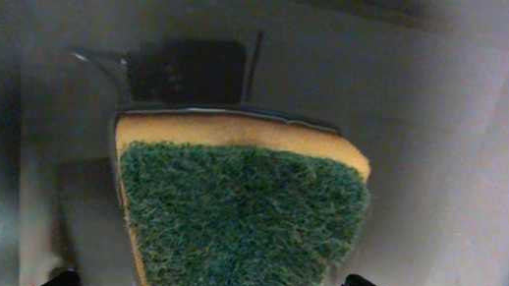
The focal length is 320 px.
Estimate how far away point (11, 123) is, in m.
0.081
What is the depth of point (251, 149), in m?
0.073
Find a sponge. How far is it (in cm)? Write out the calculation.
Position in the image: (245, 195)
Opposite edges: (128, 233), (356, 232)
Span in the image = √((356 − 128)² + (233 − 232)²) = 228 px
True span ≈ 5.7 cm
Distance from the camera = focal length × true span / span in the image = 320 × 5.7 / 228 = 8.0 cm
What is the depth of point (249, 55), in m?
0.082
